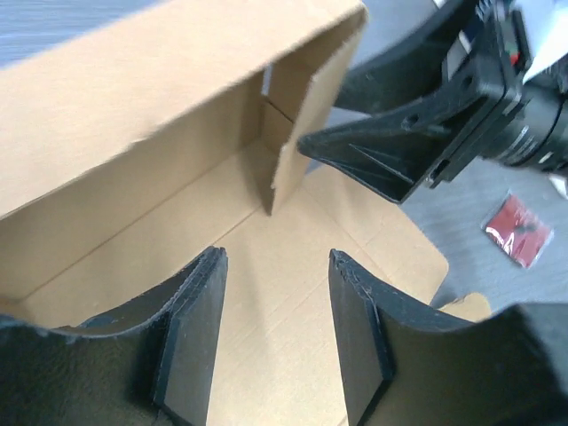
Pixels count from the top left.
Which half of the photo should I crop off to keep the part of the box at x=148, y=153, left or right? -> right
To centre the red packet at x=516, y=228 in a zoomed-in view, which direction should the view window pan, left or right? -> right
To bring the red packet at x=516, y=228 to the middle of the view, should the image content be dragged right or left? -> left
